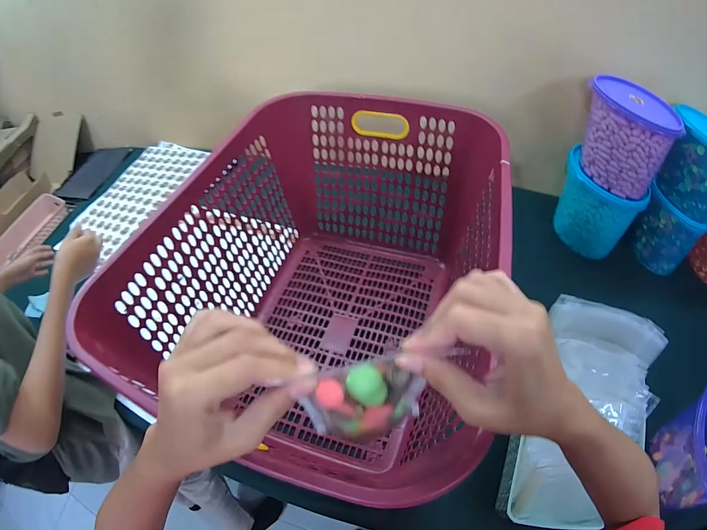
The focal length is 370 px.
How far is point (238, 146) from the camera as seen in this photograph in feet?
1.79

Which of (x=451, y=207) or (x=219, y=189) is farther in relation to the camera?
(x=451, y=207)

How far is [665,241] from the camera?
0.61 meters

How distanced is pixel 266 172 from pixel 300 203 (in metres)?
0.12

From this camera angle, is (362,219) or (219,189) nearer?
(219,189)

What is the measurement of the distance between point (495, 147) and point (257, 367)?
475 mm

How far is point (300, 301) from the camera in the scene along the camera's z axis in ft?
2.20

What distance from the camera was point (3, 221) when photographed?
2.814ft

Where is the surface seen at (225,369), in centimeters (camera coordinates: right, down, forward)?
(-5.9, 5.0, 15.9)

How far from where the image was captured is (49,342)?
31.6cm

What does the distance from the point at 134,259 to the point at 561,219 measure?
803mm

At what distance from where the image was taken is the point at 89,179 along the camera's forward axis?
3.252 ft

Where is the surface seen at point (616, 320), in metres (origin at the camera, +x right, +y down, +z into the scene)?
(0.417, 0.091, 0.459)

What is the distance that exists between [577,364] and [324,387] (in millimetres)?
439

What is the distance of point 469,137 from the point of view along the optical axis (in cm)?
53.7

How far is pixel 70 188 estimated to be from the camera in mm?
989

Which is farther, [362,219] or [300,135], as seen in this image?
[362,219]

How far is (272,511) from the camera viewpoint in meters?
1.00

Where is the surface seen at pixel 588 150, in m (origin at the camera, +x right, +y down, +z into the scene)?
(0.466, -0.216, 0.581)

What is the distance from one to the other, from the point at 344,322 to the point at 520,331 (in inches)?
19.80

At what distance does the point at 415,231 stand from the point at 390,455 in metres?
0.42
